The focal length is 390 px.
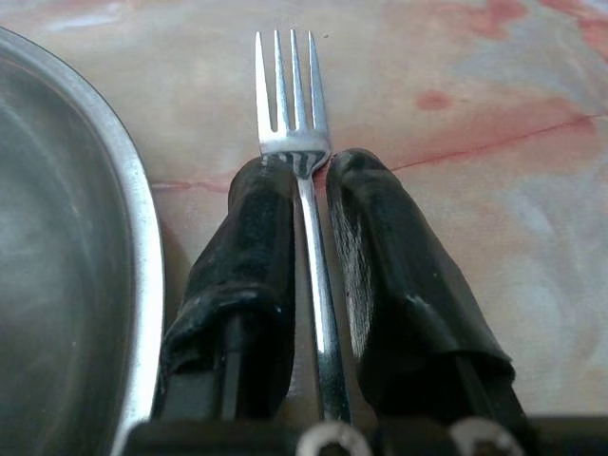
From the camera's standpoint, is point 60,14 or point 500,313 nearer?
point 500,313

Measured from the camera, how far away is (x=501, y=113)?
0.434ft

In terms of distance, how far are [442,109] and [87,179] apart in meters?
0.11

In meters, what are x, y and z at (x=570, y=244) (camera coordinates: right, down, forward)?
(0.075, 0.007, 0.105)

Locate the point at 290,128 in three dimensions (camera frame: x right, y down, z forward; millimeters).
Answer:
(-4, -31, 128)

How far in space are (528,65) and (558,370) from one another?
11.8 centimetres

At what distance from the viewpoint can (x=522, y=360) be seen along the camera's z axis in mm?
88

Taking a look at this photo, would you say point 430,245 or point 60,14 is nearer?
point 430,245

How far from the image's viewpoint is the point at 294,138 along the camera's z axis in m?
0.13

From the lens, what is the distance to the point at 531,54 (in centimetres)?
15.3

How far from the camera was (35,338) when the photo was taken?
84 mm

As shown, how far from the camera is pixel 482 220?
107mm

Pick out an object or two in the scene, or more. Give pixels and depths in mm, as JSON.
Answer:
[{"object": "fork", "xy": [295, 95], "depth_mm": 133}]

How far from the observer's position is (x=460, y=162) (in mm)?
119

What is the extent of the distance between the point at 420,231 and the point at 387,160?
45 mm

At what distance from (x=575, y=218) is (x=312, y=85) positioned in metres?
0.09

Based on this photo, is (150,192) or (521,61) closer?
(150,192)

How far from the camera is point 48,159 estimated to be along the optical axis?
0.09m
